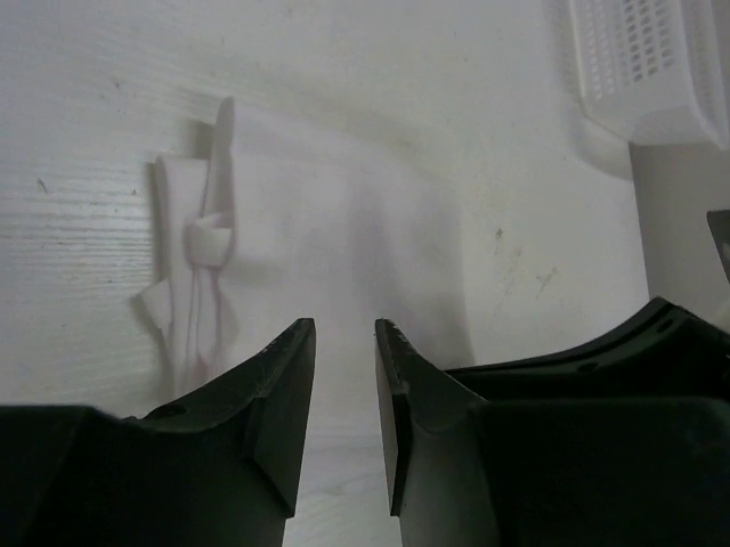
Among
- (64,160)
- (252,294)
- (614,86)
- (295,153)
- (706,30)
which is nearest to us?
(64,160)

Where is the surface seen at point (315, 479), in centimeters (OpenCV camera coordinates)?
(-2.0, 9.8, 21.7)

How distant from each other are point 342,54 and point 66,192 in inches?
6.72

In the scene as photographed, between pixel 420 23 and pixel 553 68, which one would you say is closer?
pixel 420 23

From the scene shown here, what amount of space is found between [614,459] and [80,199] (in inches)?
7.12

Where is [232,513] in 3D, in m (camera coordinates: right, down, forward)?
(-0.018, 0.034, 0.065)

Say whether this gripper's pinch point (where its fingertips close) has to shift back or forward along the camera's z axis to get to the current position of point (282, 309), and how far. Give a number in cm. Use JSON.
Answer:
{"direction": "forward", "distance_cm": 6.3}

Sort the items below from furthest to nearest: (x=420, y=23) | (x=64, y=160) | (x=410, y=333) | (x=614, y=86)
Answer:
(x=614, y=86), (x=420, y=23), (x=410, y=333), (x=64, y=160)

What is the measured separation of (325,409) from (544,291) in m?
0.261

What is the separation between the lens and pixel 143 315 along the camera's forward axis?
0.172 m

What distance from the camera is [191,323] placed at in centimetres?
18.3

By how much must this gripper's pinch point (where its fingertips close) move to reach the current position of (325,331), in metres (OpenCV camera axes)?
(-0.011, 0.010, 0.080)

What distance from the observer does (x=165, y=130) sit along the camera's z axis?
18.4 cm

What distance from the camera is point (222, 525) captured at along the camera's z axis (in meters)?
0.063

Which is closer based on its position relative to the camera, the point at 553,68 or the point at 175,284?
the point at 175,284

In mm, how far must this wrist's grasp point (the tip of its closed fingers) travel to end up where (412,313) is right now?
132

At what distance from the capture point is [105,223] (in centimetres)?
16.6

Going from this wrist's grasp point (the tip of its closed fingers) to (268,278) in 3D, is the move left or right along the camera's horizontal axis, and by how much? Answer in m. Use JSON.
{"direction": "left", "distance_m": 0.037}

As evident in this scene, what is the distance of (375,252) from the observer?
259 millimetres

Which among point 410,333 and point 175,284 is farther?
point 410,333

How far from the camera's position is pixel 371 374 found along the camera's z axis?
247 mm

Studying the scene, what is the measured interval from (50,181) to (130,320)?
56 mm

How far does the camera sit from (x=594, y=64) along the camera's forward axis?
0.493 meters

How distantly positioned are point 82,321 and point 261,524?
4.60 inches

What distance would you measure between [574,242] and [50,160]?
1.469 ft

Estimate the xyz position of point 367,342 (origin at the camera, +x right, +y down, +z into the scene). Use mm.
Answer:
(6, 35, 248)

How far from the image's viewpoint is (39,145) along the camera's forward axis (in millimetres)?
154
